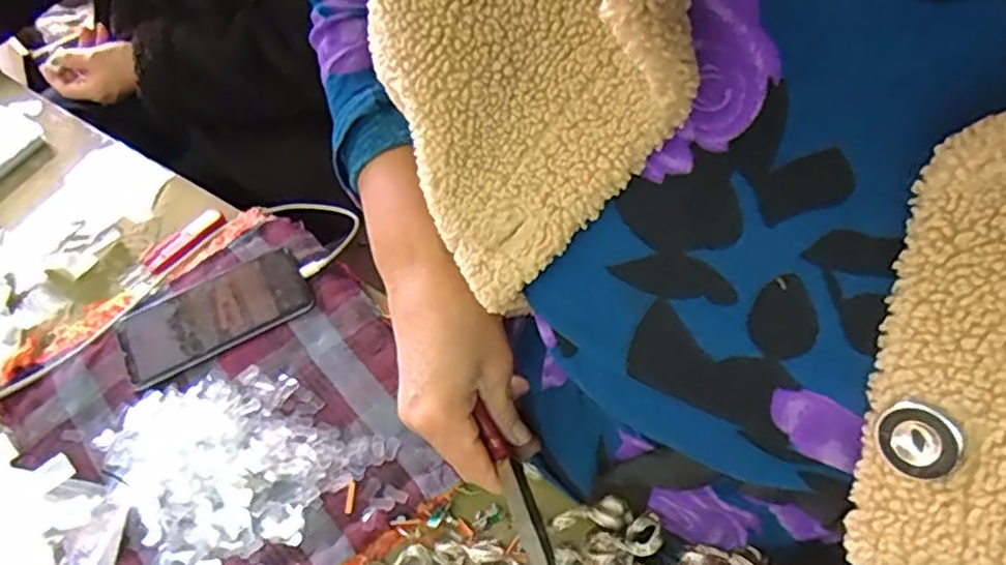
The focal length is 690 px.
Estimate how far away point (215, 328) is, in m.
0.592
